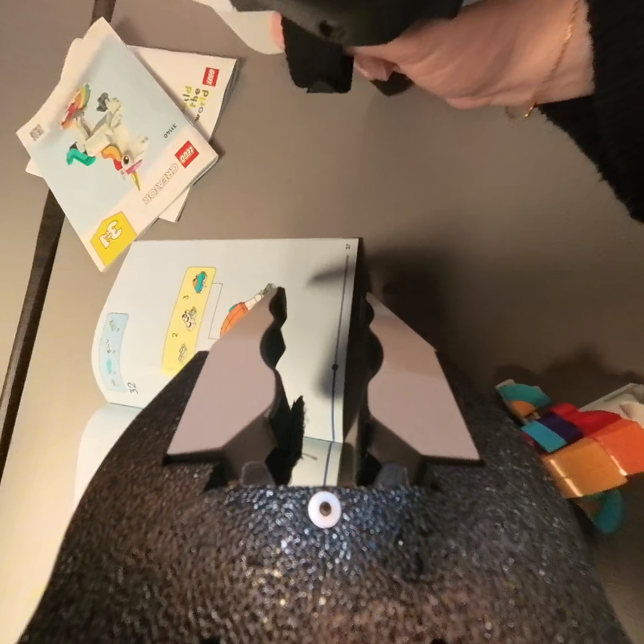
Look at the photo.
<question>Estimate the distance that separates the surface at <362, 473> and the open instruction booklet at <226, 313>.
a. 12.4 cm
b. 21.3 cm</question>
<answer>a</answer>
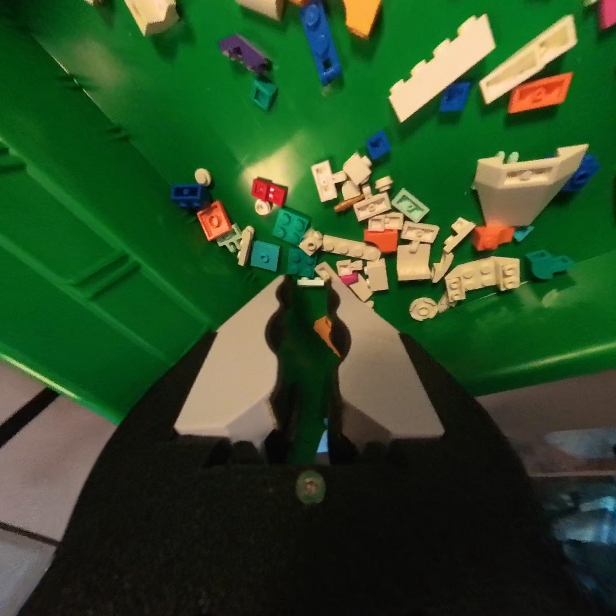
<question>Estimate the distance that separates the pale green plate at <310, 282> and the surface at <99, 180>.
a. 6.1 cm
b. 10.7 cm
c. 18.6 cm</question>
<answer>b</answer>
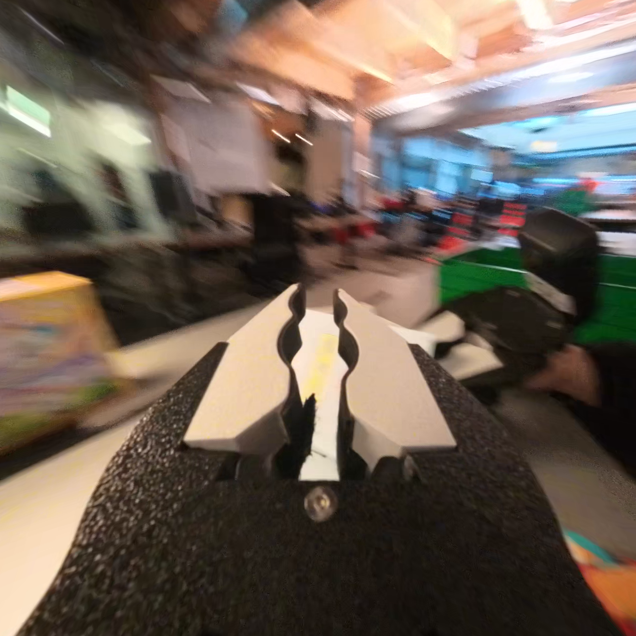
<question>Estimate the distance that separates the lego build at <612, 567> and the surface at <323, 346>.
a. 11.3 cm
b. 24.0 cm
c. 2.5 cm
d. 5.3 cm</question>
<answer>b</answer>
